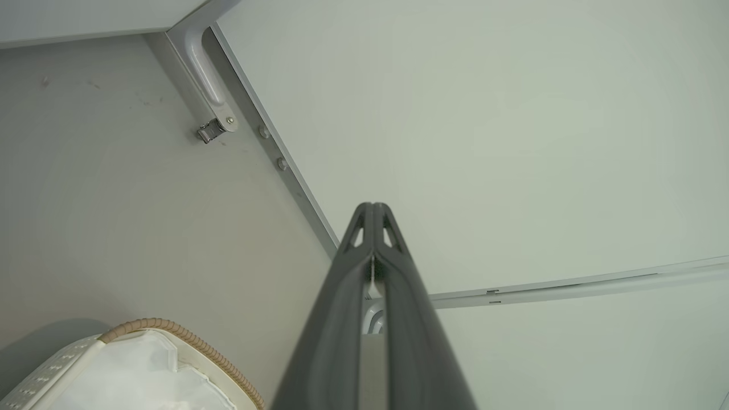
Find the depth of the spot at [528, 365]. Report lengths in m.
1.010 m
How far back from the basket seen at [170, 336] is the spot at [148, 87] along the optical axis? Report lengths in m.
0.180 m
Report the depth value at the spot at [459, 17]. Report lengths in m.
0.494 m
